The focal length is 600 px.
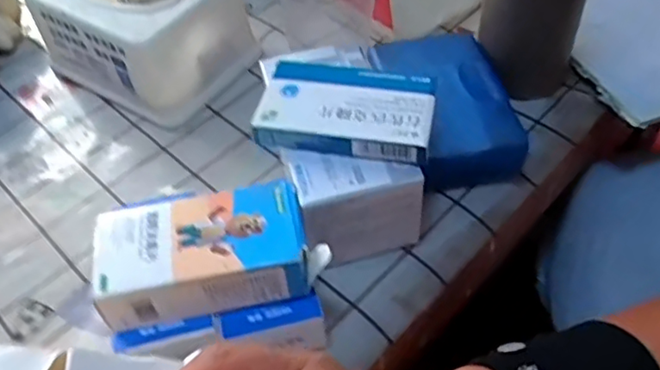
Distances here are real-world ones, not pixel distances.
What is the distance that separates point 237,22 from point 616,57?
0.30m

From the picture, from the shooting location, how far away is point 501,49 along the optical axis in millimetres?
451

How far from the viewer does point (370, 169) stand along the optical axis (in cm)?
33.4

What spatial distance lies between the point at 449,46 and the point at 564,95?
3.97 inches

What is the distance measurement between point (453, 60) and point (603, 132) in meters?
0.14

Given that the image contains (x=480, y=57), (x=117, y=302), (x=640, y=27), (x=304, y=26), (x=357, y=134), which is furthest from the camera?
(x=304, y=26)

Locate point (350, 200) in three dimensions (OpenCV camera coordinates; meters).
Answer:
(0.011, 0.009, 0.332)

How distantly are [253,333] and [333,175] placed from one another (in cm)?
9.5

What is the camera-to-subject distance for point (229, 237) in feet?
1.00

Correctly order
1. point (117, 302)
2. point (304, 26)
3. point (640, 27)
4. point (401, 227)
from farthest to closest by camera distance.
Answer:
point (304, 26) → point (640, 27) → point (401, 227) → point (117, 302)

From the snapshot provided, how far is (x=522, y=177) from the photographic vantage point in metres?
0.41

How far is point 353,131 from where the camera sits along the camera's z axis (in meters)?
0.33

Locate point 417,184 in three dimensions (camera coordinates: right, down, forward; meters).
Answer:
(0.049, 0.000, 0.335)

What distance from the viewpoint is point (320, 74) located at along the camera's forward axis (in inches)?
14.46

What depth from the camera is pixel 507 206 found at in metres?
0.41

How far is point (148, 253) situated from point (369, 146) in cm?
12.9

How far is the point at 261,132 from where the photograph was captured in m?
0.34

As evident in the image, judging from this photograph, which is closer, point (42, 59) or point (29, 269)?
point (29, 269)

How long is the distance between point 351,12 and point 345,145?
0.23 m

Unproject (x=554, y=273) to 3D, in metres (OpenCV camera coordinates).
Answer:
(0.204, 0.080, 0.545)

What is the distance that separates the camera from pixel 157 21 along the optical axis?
42.4 centimetres

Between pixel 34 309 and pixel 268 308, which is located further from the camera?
pixel 34 309
